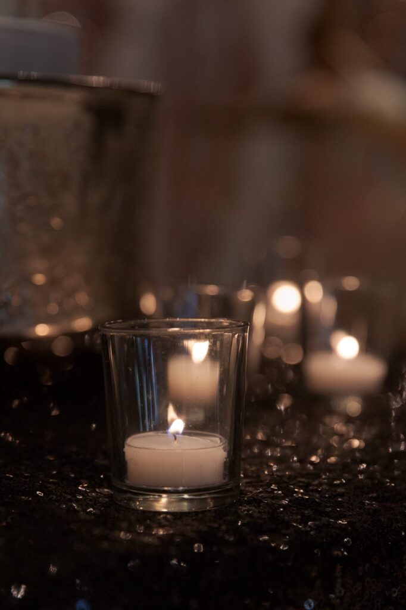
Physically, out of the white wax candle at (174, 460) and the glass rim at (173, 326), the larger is the glass rim.
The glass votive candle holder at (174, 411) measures 5 cm across.
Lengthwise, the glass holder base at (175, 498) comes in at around 4 cm.
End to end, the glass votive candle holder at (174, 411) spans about 7 cm.
